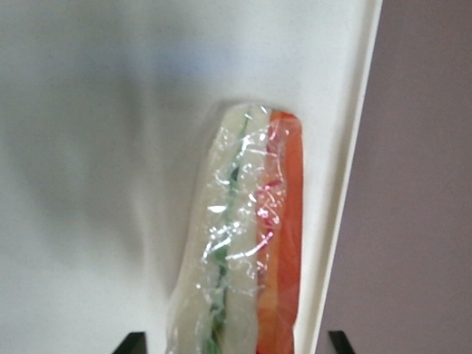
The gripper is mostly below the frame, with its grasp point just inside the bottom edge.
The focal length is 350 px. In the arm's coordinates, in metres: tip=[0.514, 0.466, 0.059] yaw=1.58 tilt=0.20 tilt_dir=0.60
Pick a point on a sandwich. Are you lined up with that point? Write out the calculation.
Sandwich: at (245, 272)
Where the gripper would land: (239, 328)
Gap right in the image ≈ 0.004 m
Gap up in the image ≈ 0.024 m
Image right, in the arm's axes = (cos(yaw), sin(yaw)) = (cos(1.58), sin(1.58)) = (-0.009, 1.000)
Image up, in the arm's axes = (-sin(yaw), cos(yaw)) = (-1.000, -0.009)
Move = gap right * image right + gap up * image up = 0.004 * (-0.009, 1.000) + 0.024 * (-1.000, -0.009) = (-0.024, 0.004) m
Target = tip + move = (0.514, 0.466) + (-0.024, 0.004) = (0.490, 0.470) m
Length of the move = sqrt((-0.024)^2 + 0.004^2) = 0.024 m
Lined up (within 0.02 m)? 0.024 >= 0.02, so no
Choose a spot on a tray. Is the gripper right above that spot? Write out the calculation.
Tray: at (77, 182)
Where the gripper would land: (239, 328)
Gap right in the image ≈ -0.083 m
Gap up in the image ≈ 0.061 m
Image right, in the arm's axes = (cos(yaw), sin(yaw)) = (cos(1.58), sin(1.58)) = (-0.009, 1.000)
Image up, in the arm's axes = (-sin(yaw), cos(yaw)) = (-1.000, -0.009)
Move = gap right * image right + gap up * image up = -0.083 * (-0.009, 1.000) + 0.061 * (-1.000, -0.009) = (-0.060, -0.084) m
Target = tip + move = (0.514, 0.466) + (-0.060, -0.084) = (0.454, 0.382) m
Length of the move = sqrt((-0.060)^2 + (-0.084)^2) = 0.103 m
Lined up (within 0.02 m)? 0.103 >= 0.02, so no
